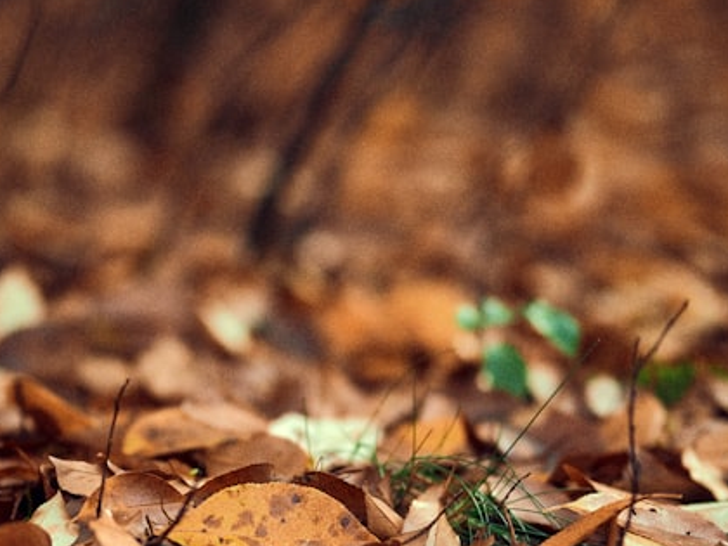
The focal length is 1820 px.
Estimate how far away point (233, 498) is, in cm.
62.8
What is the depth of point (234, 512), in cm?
62.4
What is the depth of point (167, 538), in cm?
62.3
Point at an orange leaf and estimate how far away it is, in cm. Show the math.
Position in the image: (271, 533)
Endpoints: (170, 527), (373, 538)
Size in the image = √((373 − 170)² + (538 − 527)²) = 203 px
Physical size ≈ 6.9 cm
Depth = focal length × physical size ÷ size in the image = 1820 × 6.9 ÷ 203 = 61.9 cm
